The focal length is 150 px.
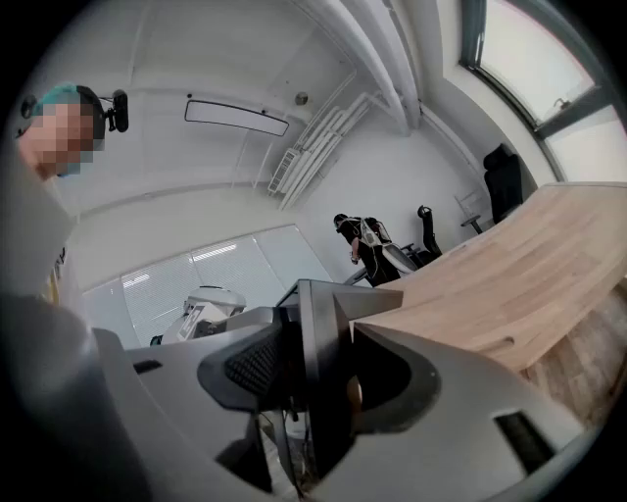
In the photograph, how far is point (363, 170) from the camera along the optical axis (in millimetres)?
2362

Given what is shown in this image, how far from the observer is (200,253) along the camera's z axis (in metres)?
1.97

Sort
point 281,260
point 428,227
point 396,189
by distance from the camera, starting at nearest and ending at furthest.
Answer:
point 428,227 → point 396,189 → point 281,260

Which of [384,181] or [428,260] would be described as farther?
[384,181]

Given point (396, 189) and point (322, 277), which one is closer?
point (396, 189)

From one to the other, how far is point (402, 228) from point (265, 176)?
9.447 ft

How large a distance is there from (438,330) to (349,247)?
2.62m

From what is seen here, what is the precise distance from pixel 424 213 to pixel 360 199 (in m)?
1.14

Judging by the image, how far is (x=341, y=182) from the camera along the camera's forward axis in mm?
2687

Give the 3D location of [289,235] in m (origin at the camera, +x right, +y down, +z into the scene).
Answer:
(-0.565, -0.353, 3.117)

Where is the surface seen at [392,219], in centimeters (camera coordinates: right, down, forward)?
(127.3, -55.6, 229.2)

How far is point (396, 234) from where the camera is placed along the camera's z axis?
2.31m

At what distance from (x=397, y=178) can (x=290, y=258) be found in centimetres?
235.9

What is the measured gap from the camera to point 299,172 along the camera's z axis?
2.55 metres

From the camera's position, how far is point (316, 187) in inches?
119.87

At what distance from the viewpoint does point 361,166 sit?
2.36m

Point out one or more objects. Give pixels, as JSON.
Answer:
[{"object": "tabletop", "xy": [508, 275]}, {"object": "telephone", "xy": [320, 364]}]

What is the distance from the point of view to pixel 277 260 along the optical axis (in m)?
2.69
